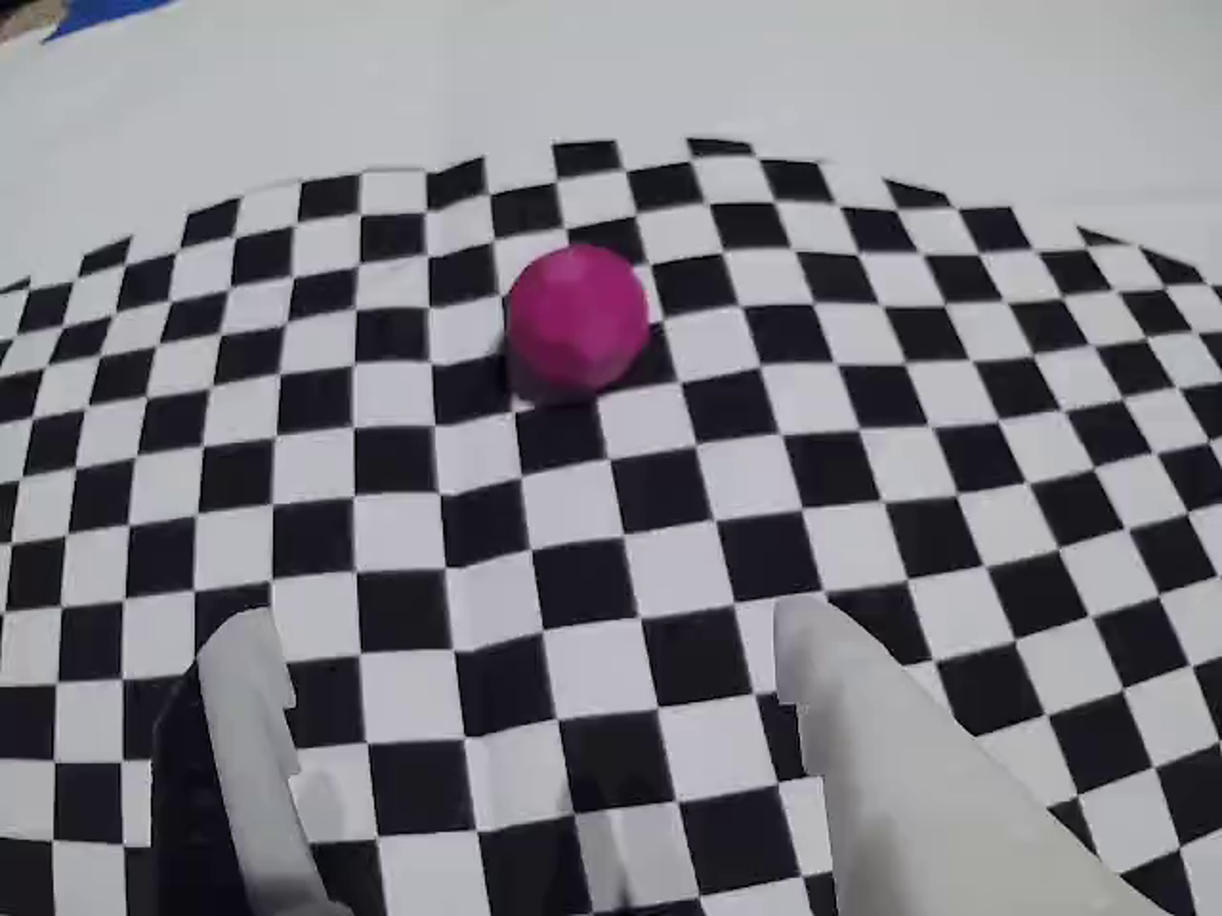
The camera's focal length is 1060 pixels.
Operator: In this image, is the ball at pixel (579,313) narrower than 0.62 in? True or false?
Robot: false
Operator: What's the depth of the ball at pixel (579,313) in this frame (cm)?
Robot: The camera sees the ball at pixel (579,313) at a depth of 23 cm.
